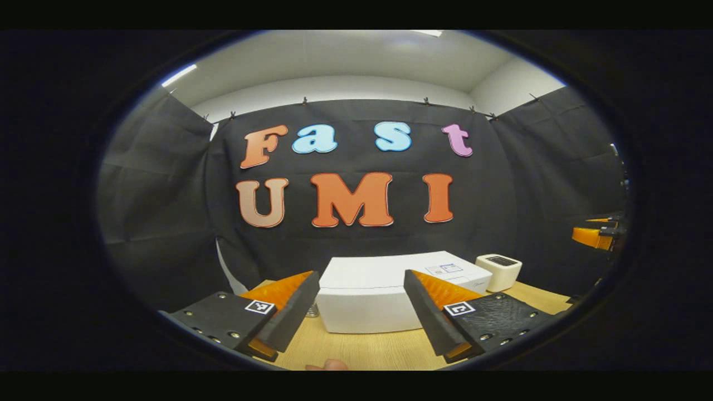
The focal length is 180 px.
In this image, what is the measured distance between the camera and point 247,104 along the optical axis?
130.2cm

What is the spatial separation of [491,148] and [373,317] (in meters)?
1.267

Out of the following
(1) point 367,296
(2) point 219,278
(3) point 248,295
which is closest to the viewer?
(3) point 248,295

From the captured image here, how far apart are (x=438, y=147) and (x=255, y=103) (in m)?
1.727

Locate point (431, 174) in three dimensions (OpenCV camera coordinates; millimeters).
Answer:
(395, -176, 863)

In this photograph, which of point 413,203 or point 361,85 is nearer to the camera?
point 413,203

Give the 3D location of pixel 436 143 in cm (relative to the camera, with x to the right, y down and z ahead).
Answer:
(45.6, -38.8, 88.6)

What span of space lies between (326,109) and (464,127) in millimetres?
915

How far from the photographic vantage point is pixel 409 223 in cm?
83.5

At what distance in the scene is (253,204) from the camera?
838mm

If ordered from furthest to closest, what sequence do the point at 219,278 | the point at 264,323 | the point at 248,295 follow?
the point at 219,278 > the point at 248,295 > the point at 264,323

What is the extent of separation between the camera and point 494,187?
2.825ft

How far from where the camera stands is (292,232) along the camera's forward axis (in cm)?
83.1

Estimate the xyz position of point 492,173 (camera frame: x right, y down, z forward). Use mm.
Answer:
(854, -215, 871)

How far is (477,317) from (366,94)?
188.7cm

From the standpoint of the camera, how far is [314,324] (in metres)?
0.457

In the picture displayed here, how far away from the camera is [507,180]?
2.840 feet

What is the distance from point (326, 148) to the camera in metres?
0.885

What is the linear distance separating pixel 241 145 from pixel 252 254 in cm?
75.6

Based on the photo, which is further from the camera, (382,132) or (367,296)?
(382,132)

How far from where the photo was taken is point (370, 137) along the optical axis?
0.895m

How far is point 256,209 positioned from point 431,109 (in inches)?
50.67

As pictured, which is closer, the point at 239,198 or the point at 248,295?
the point at 248,295
